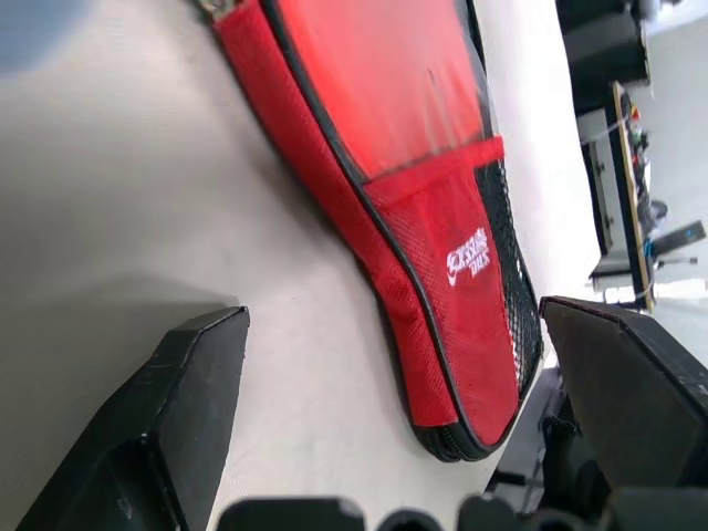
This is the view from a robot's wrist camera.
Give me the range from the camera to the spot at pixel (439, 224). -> 16 cm
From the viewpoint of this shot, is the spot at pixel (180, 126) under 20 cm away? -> yep
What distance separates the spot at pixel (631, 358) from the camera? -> 7 cm
